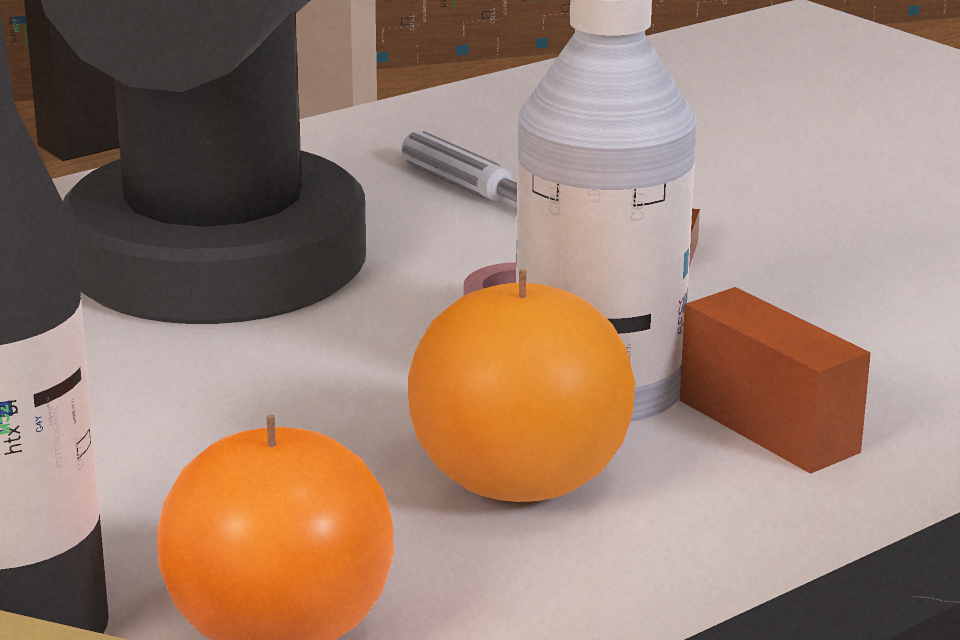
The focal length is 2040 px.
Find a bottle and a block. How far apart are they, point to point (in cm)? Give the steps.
Bottle: at (612, 189), depth ≈ 74.9 cm
Block: at (774, 378), depth ≈ 75.9 cm
Difference across the image ≈ 9.3 cm
Depth difference = 75.9 - 74.9 = 1.0 cm
Straight-line distance = sqrt(difference across the image^2 + depth difference^2) = sqrt(9.3^2 + 1.0^2) = 9.4 cm
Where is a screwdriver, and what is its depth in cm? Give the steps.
Position in the image: (459, 166)
Opposite edges: (454, 184), (469, 151)
Size in the image = sqrt((469 - 454)^2 + (184 - 151)^2) = 36 px
Actual size ≈ 1.8 cm
Distance from the camera = focal length * actual size / size in the image = 2040 * 1.8 / 36 = 102.0 cm
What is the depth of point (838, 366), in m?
0.74
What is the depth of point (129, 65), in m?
0.83
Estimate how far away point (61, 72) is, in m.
3.21
